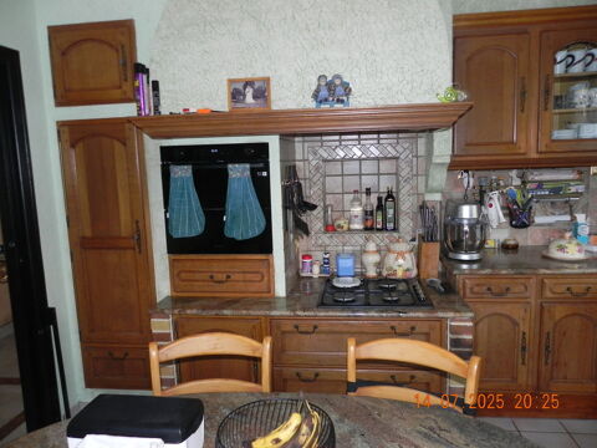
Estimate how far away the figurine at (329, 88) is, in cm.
232.9
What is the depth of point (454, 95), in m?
2.143
